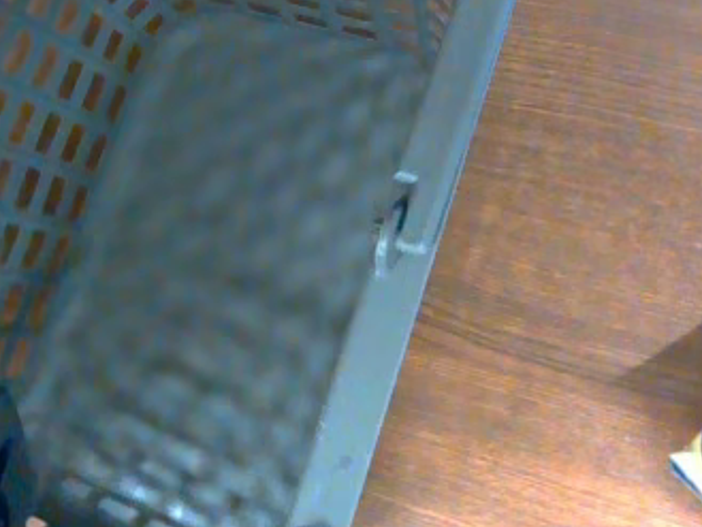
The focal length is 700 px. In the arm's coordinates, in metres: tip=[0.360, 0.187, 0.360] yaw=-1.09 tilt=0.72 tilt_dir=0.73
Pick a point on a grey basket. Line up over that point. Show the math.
Grey basket: pixel (99, 22)
Going straight down, the gripper lands at: (486, 360)
Error right in the picture: about -0.242 m
Error up in the picture: about 0.215 m
Picture right, in the arm's axes = (cos(yaw), sin(yaw)) = (cos(-1.09), sin(-1.09)) = (0.462, -0.887)
Picture up, in the arm's axes = (-sin(yaw), cos(yaw)) = (0.887, 0.462)
Move = error right * picture right + error up * picture up = -0.242 * (0.462, -0.887) + 0.215 * (0.887, 0.462) = (0.079, 0.314) m
Goal = tip + move = (0.360, 0.187) + (0.079, 0.314) = (0.439, 0.501) m
Distance to move = sqrt(0.079^2 + 0.314^2) = 0.324 m
Lined up to begin with (within 0.02 m)? 0.324 >= 0.02, so no
